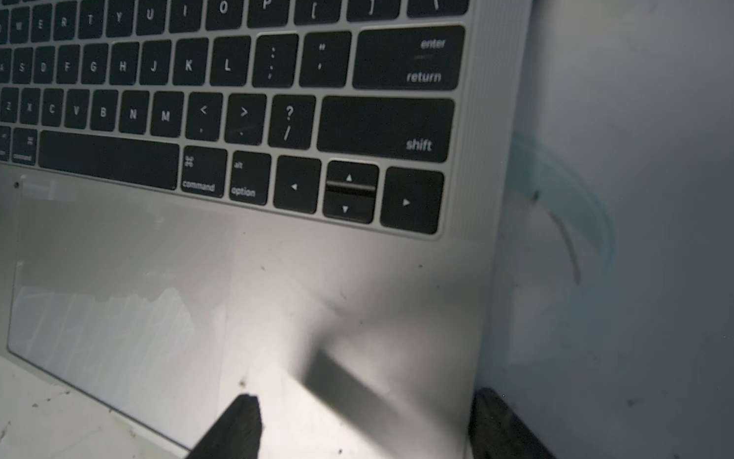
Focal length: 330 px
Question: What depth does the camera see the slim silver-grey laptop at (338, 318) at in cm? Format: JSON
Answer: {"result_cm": 10.7}

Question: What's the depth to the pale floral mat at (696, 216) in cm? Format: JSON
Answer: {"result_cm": 8.2}

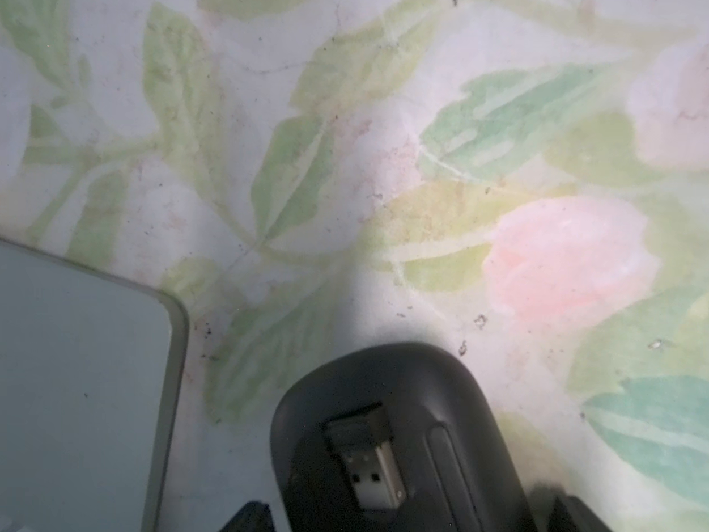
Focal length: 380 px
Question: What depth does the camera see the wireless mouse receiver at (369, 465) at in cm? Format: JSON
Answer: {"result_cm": 7.4}

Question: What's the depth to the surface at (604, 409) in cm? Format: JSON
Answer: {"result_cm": 8.2}

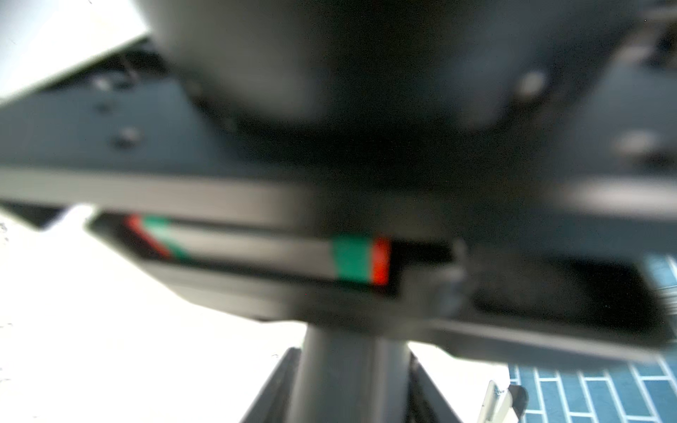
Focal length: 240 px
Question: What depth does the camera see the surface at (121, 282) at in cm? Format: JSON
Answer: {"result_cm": 20.1}

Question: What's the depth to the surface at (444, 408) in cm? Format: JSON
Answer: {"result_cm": 6.2}

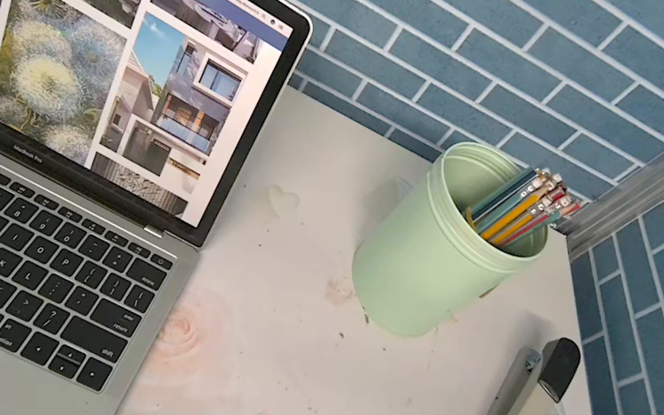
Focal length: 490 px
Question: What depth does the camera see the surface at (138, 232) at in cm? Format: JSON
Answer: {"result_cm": 41.6}

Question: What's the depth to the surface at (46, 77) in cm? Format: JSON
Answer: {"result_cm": 36.9}

